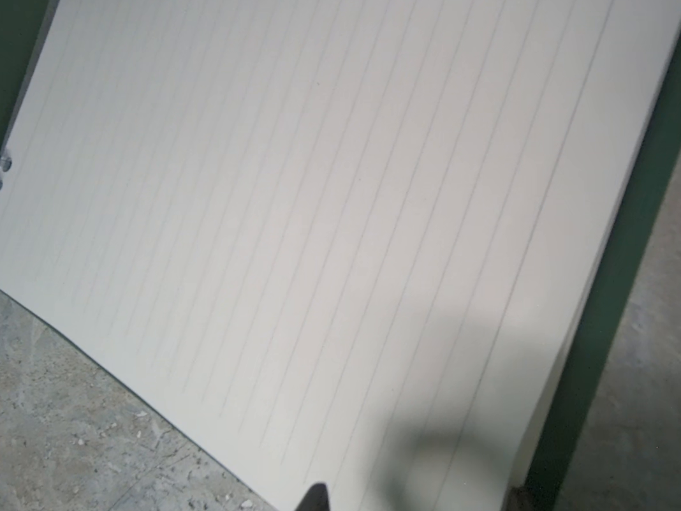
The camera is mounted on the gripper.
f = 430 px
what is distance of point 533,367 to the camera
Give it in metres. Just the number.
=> 0.094
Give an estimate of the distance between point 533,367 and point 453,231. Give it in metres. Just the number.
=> 0.036
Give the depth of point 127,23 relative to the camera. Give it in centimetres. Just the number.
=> 20.3
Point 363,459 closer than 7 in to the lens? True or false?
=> True.
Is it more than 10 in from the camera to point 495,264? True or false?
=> False.
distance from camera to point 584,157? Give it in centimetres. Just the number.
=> 9.4
